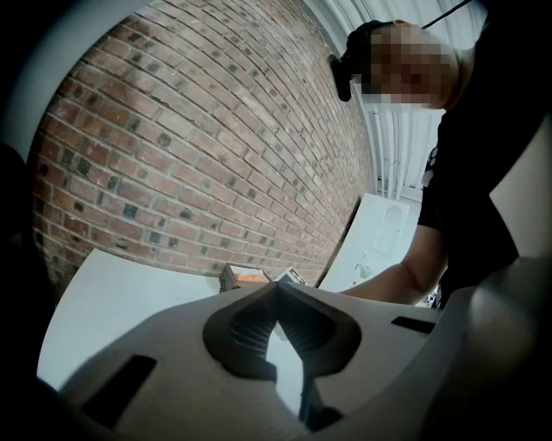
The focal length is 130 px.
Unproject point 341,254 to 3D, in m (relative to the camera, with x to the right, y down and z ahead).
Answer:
(0.775, 0.429, 1.389)

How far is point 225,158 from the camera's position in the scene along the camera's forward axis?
1.385 feet

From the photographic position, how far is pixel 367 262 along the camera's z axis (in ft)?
3.94

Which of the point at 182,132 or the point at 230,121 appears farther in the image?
the point at 230,121

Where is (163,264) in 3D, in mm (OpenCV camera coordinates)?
(-412, 175, 378)

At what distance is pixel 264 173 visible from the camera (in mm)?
545

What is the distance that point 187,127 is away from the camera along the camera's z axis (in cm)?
31.0

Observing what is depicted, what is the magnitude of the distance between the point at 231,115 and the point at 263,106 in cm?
15.0

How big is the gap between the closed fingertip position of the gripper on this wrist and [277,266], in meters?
0.76

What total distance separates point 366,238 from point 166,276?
1.69 m

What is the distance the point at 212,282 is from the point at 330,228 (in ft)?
3.52

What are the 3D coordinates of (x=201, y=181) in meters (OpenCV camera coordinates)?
(-0.249, -0.123, 0.397)

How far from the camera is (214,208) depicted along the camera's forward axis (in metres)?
0.46

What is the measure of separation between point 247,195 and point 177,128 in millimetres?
344

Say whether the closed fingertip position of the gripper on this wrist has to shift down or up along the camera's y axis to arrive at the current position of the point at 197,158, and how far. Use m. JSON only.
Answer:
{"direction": "up", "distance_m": 0.244}

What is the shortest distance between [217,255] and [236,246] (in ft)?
0.30

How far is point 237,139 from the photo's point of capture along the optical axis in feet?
1.39

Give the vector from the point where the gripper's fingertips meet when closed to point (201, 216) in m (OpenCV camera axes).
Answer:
(-0.274, -0.057, 0.323)

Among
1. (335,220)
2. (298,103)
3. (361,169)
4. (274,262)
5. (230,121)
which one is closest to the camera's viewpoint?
(230,121)

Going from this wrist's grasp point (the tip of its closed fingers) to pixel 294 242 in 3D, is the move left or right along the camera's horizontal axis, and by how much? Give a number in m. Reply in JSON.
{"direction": "right", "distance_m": 0.122}

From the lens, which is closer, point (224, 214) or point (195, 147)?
point (195, 147)

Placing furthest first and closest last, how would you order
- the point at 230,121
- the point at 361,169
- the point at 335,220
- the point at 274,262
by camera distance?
the point at 361,169
the point at 335,220
the point at 274,262
the point at 230,121

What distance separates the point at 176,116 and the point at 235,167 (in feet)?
0.86

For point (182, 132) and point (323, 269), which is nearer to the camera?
point (182, 132)

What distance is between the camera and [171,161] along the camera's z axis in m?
0.32

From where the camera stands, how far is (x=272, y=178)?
1.906 ft

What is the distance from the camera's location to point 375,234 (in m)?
1.23
